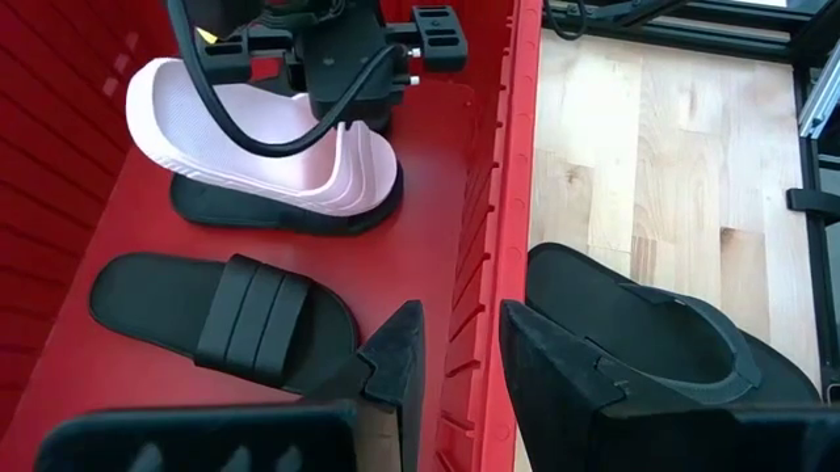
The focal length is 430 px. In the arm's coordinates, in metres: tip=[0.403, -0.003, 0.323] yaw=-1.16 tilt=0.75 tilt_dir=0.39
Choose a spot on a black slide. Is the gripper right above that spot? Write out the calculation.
Black slide: pixel (284, 215)
Where the gripper would land: (429, 391)
Offset right in the image ≈ -0.146 m
Offset up in the image ≈ 0.166 m
Image right, in the arm's axes = (cos(yaw), sin(yaw)) = (cos(-1.16), sin(-1.16)) = (0.399, -0.917)
Image up, in the arm's axes = (-sin(yaw), cos(yaw)) = (0.917, 0.399)
Move = offset right × image right + offset up × image up = -0.146 × (0.399, -0.917) + 0.166 × (0.917, 0.399) = (0.094, 0.200) m
Goal = tip + move = (0.403, -0.003) + (0.094, 0.200) = (0.497, 0.197) m
Length of the move = √(0.094² + 0.200²) = 0.221 m
Lined up (within 0.02 m)? 0.221 ≥ 0.02, so no
